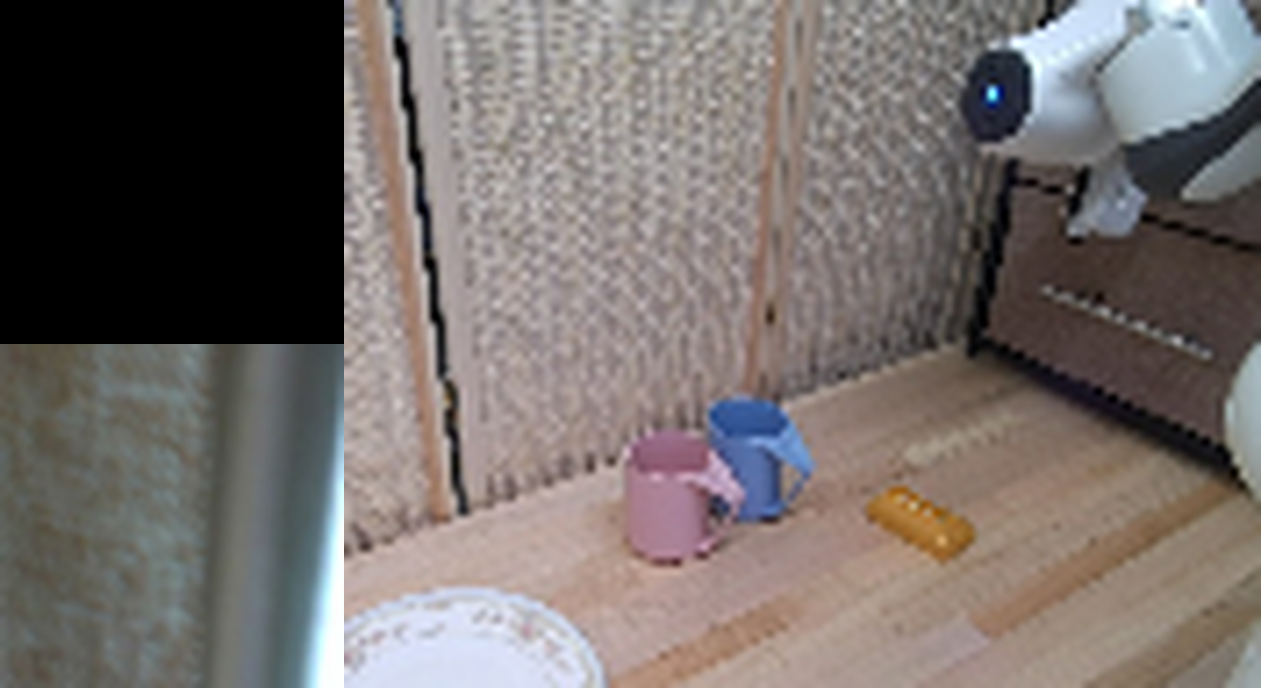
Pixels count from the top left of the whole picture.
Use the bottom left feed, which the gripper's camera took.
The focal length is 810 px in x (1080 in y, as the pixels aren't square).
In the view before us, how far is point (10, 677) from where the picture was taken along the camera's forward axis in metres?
0.101

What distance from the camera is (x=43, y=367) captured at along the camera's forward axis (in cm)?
8.6

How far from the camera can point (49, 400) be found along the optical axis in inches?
3.43

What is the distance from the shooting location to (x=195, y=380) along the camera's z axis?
0.083 meters

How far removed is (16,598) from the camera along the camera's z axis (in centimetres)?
9.7

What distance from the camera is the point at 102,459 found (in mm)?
88

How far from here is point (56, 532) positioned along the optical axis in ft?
0.304

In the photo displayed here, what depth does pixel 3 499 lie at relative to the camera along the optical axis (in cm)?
9.2

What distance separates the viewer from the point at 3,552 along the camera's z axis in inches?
3.73
